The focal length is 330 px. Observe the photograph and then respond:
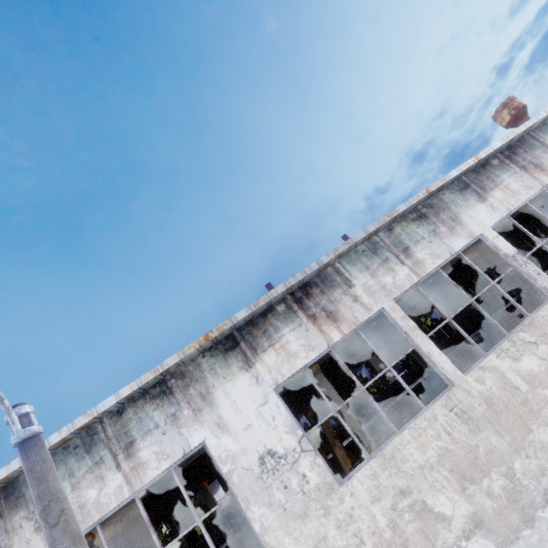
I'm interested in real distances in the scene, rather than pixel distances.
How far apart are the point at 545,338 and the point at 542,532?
4465 mm

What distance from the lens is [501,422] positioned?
24.3 ft

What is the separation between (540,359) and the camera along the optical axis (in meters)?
8.02

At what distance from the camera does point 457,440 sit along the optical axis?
7282 millimetres

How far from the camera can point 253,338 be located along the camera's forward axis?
8.71 m

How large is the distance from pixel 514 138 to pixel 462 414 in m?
9.56

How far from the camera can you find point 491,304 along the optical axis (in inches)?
1092

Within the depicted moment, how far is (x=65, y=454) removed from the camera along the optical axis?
25.1ft

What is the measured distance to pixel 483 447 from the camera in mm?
7180

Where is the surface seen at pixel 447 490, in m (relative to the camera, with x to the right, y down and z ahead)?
(3.87, 4.82, 6.84)

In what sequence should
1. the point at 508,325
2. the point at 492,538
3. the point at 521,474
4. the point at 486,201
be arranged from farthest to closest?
the point at 508,325 → the point at 486,201 → the point at 521,474 → the point at 492,538

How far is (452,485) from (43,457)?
306 inches

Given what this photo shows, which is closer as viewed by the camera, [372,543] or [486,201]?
[372,543]

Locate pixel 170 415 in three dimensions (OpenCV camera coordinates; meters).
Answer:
(-2.50, 3.47, 7.92)

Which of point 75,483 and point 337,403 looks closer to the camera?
point 75,483

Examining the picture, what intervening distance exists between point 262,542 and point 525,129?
48.2 feet

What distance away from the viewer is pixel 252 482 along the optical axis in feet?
23.4

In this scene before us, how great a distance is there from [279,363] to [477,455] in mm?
5053

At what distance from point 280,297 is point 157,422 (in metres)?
4.37

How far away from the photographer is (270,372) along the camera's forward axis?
826 centimetres

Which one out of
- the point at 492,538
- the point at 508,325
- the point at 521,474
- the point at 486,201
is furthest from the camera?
the point at 508,325

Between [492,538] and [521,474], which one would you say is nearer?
[492,538]

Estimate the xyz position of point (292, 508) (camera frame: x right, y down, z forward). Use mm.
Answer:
(420, 5152, 6866)
